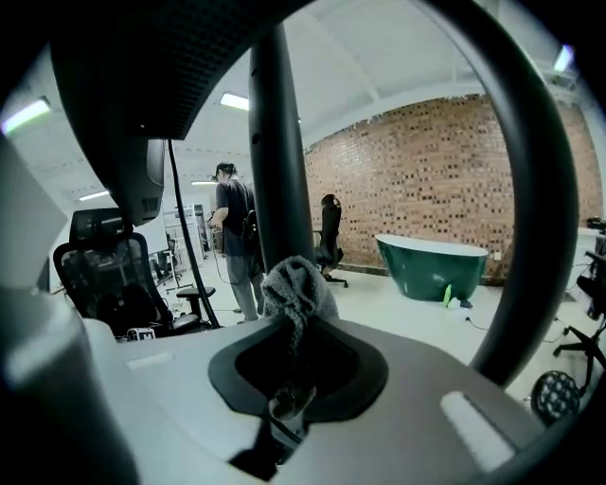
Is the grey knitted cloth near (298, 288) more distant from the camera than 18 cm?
no
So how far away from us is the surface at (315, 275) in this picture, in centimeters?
Roughly 10.2 cm from the viewpoint.
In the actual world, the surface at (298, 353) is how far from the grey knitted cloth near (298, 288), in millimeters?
47 mm
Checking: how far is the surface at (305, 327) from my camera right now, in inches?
The camera is 3.5 in from the surface at (305, 327).
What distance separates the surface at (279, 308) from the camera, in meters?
Around 0.092 m.
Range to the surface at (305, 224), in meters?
Somewhere near 0.124 m.
